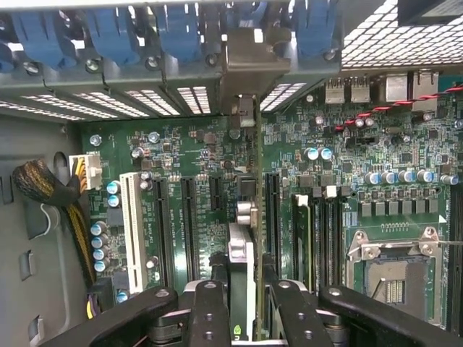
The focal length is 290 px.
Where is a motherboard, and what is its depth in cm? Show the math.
Location: (356, 191)
Edge pixels: (90, 211), (450, 211)
Span in pixels = 450 - 90 = 360 px
True span ~ 27.5 cm
Distance = focal length * true span / span in pixels = 290 * 27.5 / 360 = 22.2 cm
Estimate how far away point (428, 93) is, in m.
0.182
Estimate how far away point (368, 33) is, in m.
0.119
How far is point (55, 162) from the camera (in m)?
0.188
